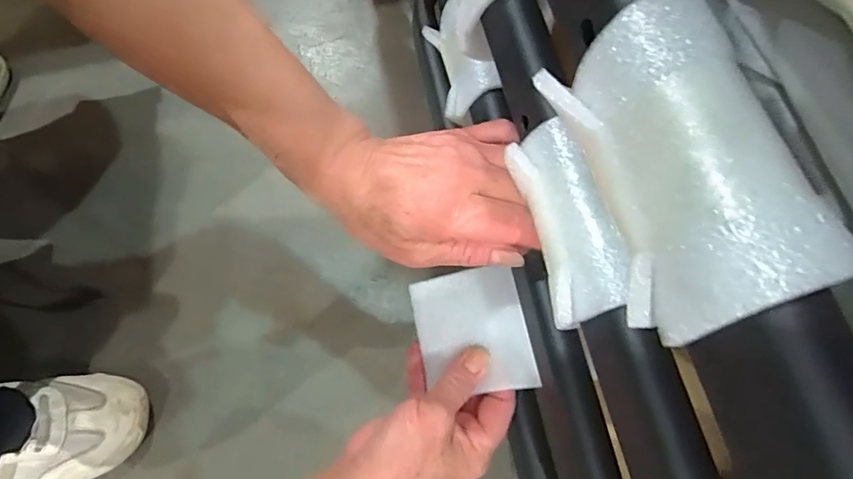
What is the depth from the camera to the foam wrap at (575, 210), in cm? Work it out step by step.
Opposite edges: (542, 122), (601, 314)
Physical size parallel to the image plane ≈ 8.0 cm
Apparent size = √((601 - 542)² + (314 - 122)²) = 201 px
Focal length ≈ 500 px
Distance = focal length × physical size / apparent size = 500 × 8.0 / 201 = 19.9 cm
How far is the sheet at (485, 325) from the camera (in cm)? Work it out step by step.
Opposite edges: (462, 270), (488, 393)
Physical size parallel to the image plane ≈ 8.3 cm
Apparent size = √((488 - 462)² + (393 - 270)²) = 126 px
Distance = focal length × physical size / apparent size = 500 × 8.3 / 126 = 32.9 cm
